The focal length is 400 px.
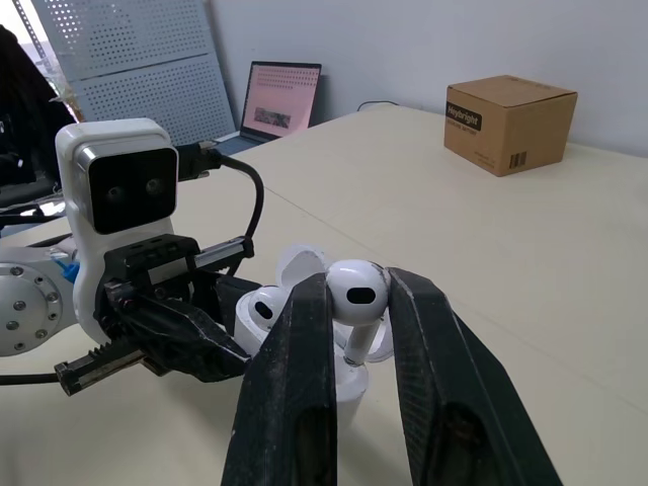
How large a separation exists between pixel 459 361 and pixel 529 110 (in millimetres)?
490

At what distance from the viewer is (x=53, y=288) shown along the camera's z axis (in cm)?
23.3

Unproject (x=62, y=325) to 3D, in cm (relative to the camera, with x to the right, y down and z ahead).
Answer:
(-16.3, 5.0, 24.3)

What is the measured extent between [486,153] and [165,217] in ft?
1.475

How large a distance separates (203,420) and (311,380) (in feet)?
0.845

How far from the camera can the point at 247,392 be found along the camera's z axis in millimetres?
63

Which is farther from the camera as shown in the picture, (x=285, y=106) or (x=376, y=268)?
(x=285, y=106)

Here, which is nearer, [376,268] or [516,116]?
[376,268]

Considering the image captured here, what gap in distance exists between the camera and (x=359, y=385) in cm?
12.8

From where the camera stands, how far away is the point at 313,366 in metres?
0.064

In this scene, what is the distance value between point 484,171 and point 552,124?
0.097 metres

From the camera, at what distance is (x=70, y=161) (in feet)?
0.552

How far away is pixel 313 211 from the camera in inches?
19.80

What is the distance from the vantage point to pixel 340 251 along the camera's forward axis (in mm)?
424

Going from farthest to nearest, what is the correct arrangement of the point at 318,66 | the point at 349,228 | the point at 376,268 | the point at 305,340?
1. the point at 318,66
2. the point at 349,228
3. the point at 376,268
4. the point at 305,340

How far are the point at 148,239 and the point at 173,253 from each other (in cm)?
2.4

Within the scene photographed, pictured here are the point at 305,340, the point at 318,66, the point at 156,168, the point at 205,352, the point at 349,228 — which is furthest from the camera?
the point at 318,66

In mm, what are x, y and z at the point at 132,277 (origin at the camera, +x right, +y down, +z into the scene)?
(-85, 15, 173)

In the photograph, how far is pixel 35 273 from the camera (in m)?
0.227

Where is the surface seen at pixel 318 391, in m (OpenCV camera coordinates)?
(-0.001, 0.022, 0.060)

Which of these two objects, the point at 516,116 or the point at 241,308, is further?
the point at 516,116

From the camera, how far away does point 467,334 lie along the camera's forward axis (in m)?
0.071

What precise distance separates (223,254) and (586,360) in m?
0.262
